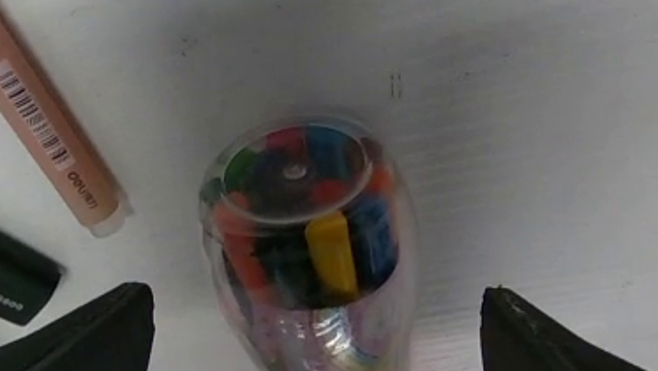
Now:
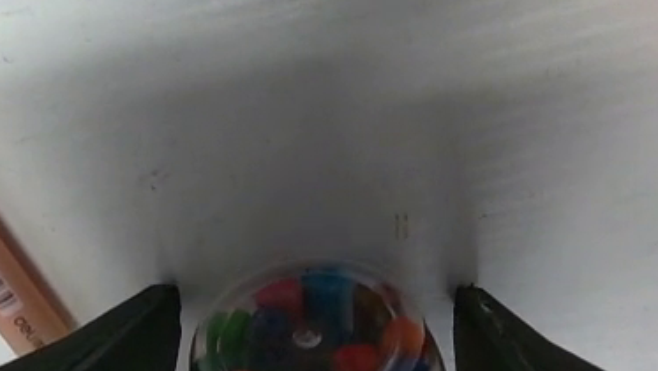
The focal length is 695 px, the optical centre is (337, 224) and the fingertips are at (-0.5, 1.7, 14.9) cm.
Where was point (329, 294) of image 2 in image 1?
[325, 145]
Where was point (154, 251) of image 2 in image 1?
[184, 114]
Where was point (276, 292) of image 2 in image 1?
[281, 138]
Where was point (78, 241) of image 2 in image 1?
[120, 106]
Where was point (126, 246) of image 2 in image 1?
[161, 109]
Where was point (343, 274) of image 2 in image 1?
[338, 128]
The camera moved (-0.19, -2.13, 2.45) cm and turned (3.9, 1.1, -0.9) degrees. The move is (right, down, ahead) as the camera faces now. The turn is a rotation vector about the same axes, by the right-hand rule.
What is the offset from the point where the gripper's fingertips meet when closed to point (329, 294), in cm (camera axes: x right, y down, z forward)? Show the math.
In image 1: (325, 145)
Lens distortion: small
Without the rotation = (325, 145) rotated by (-3.9, -1.1, 0.9) degrees = (313, 192)
Shift in y = 192 − 294 = -102 px
Pixels from centre = 192 − 224 = -32 px
Depth = (focal length × move down − pixels from centre × move ahead) / shift = (695 × (-2.13) − (-32) × 2.45) / (-102) = (-1480.35 − (-78.4)) / (-102) = -1401.95 / (-102) = 13.7 cm
Right of the camera = (x − centre x) × depth / focal length = (329 − 337) × 13.7 / 695 = -0.2 cm
Down from the camera = (y − centre y) × depth / focal length = (294 − 224) × 13.7 / 695 = 1.4 cm
Offset = (right, down, depth) − fingertips = (-0.2, 1.4, 13.7) − (-0.5, 1.7, 14.9) = (0.3, -0.3, -1.2) cm
Between the fingers? maybe
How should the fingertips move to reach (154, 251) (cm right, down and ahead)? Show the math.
In image 1: (184, 114)
Lens distortion: small
Without the rotation = (184, 114) rotated by (-3.9, -1.1, 0.9) degrees = (173, 159)
Shift in y = 159 − 251 = -92 px
Pixels from centre = 159 − 224 = -65 px
Depth = (focal length × move down − pixels from centre × move ahead) / shift = (695 × (-2.13) − (-65) × 2.45) / (-92) = (-1480.35 − (-159.25)) / (-92) = -1321.1 / (-92) = 14.4 cm
Right of the camera = (x − centre x) × depth / focal length = (154 − 337) × 14.4 / 695 = -3.8 cm
Down from the camera = (y − centre y) × depth / focal length = (251 − 224) × 14.4 / 695 = 0.6 cm
Offset = (right, down, depth) − fingertips = (-3.8, 0.6, 14.4) − (-0.5, 1.7, 14.9) = (-3.3, -1.1, -0.5) cm
Between the fingers? maybe
